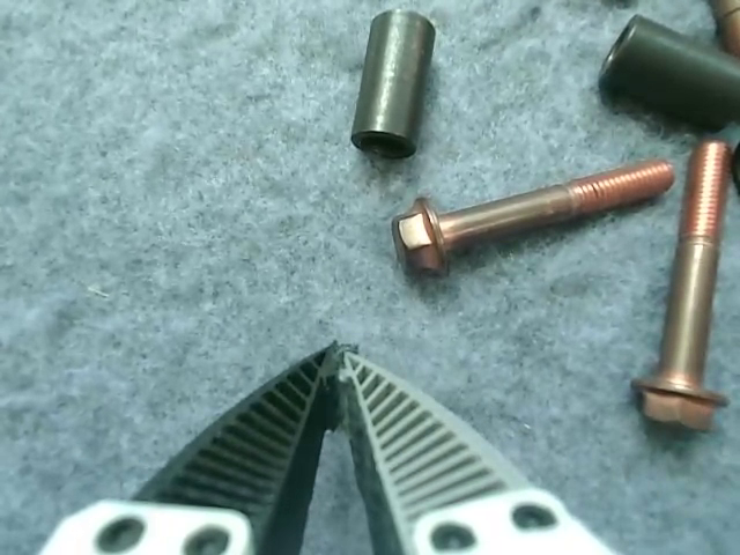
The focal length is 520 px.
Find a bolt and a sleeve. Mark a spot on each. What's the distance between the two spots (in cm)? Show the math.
Bolt: pixel (526, 213), depth: about 13.3 cm
Sleeve: pixel (393, 82), depth: about 13.3 cm
Offset across the image: about 4.7 cm
Depth offset = 13.3 - 13.3 = 0.0 cm
Distance = sqrt(offset across the image^2 + depth offset^2) = sqrt(4.7^2 + 0.0^2) = 4.7 cm
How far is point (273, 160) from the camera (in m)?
0.147
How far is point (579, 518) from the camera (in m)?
0.132
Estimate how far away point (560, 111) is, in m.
0.145
